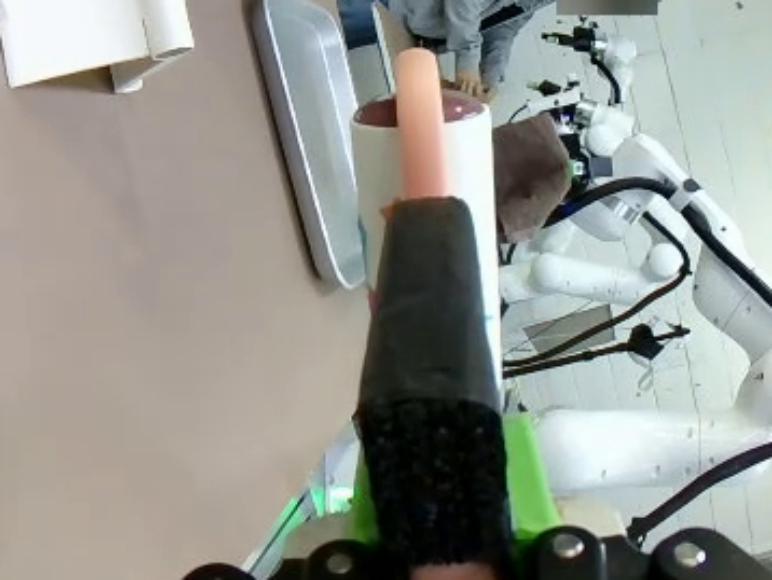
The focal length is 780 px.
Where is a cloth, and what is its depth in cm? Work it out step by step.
Pixel: (529, 152)
Endpoints: (528, 120), (536, 232)
Span in pixels = sqrt((536 - 528)**2 + (232 - 120)**2) = 112 px
Actual span ~ 13.6 cm
Distance = focal length * actual span / span in pixels = 780 * 13.6 / 112 = 94.7 cm
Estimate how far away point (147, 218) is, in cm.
52.0
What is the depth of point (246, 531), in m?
0.563
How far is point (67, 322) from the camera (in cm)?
40.8
